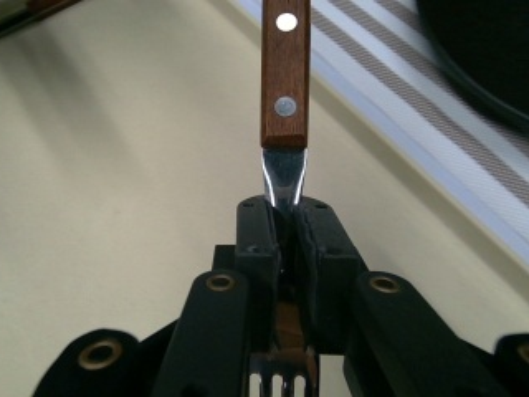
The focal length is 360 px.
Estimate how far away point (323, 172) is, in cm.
18.9
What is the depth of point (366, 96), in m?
0.208
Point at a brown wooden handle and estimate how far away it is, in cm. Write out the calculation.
Location: (286, 45)
Edge pixels: (262, 74), (308, 74)
Size in pixels = 308 − 262 = 46 px
Physical size ≈ 1.0 cm
Depth = focal length × physical size ÷ size in pixels = 360 × 1.0 ÷ 46 = 7.8 cm
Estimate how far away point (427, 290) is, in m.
0.162
